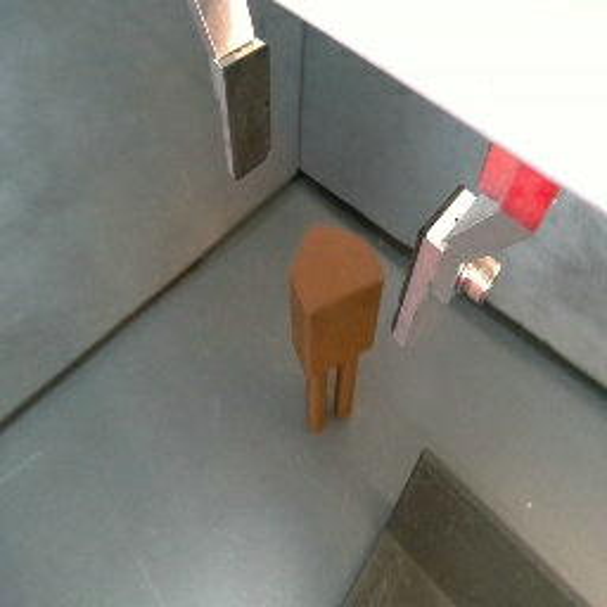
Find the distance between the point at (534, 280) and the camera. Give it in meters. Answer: 0.256 m
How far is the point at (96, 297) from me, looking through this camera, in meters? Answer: 0.266 m
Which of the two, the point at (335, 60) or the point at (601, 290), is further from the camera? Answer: the point at (335, 60)
